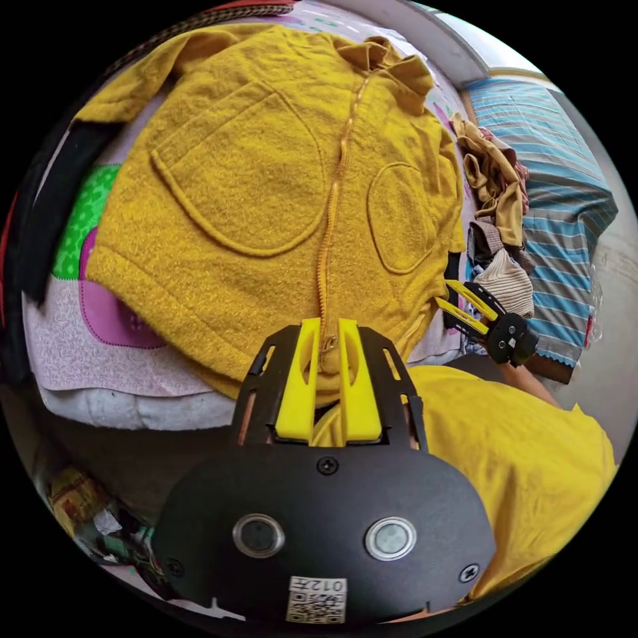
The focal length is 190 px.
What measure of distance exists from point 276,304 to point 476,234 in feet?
2.538

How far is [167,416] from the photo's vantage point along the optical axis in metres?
0.161

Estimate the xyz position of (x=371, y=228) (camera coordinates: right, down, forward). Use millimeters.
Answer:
(71, -135, 242)

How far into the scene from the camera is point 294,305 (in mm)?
205

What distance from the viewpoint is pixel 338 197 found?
0.672ft

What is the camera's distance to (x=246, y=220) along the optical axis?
15.9cm

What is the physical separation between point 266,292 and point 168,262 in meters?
0.100

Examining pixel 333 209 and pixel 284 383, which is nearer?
pixel 284 383

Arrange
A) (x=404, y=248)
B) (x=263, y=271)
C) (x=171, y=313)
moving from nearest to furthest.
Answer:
(x=171, y=313) → (x=263, y=271) → (x=404, y=248)

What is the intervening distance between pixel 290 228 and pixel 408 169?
288 millimetres

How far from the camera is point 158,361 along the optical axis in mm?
147

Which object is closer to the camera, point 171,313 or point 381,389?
point 381,389

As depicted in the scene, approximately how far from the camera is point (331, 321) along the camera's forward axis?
0.767 ft

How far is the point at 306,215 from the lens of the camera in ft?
0.626

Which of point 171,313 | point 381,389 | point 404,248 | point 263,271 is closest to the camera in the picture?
point 381,389

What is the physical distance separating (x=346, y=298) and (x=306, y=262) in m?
0.072

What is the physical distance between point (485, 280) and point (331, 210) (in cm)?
65.2

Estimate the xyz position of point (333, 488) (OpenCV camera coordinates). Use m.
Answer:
(0.003, 0.047, 0.041)

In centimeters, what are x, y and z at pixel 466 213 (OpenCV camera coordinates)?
(52.6, -40.2, 48.9)

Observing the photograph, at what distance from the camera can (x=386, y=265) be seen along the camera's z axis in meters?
0.272

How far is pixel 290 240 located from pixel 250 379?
0.514ft

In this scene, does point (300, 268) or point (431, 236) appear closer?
point (300, 268)

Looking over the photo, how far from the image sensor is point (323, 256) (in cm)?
21.2
